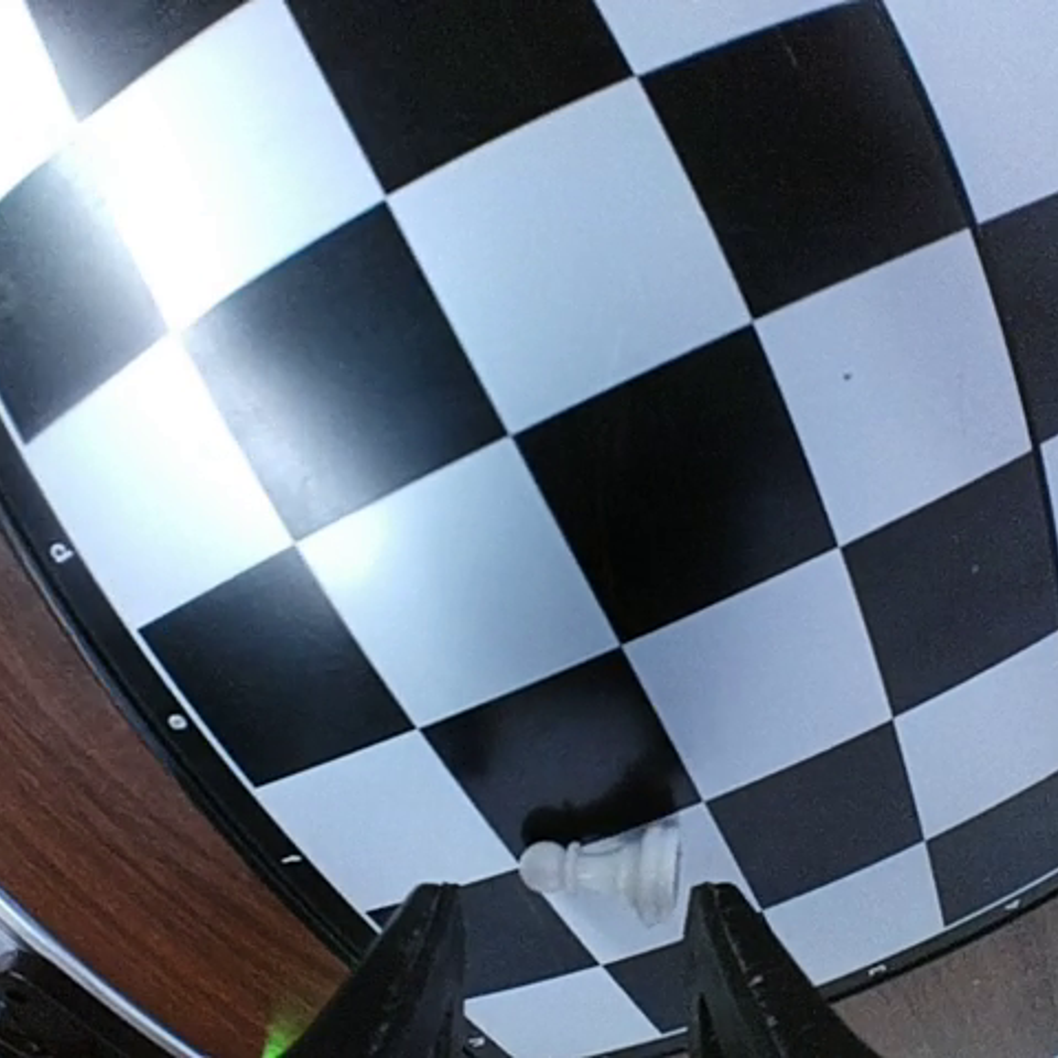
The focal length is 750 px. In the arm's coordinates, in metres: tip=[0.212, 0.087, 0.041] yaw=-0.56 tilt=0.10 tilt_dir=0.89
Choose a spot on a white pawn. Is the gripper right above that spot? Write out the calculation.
White pawn: pixel (631, 869)
Going straight down, the gripper lands at: (572, 840)
Gap right in the picture ≈ 0.009 m
Gap up in the picture ≈ -0.003 m
Picture right, in the arm's axes = (cos(yaw), sin(yaw)) = (cos(-0.56), sin(-0.56)) = (0.847, -0.531)
Picture up, in the arm's axes = (-sin(yaw), cos(yaw)) = (0.531, 0.847)
Move = gap right * picture right + gap up * picture up = 0.009 * (0.847, -0.531) + (-0.003) * (0.531, 0.847) = (0.006, -0.007) m
New position = tip + move = (0.212, 0.087) + (0.006, -0.007) = (0.218, 0.080) m
Distance to move = sqrt(0.006^2 + (-0.007)^2) = 0.009 m
Lined up (within 0.02 m)? 0.009 < 0.02, so yes
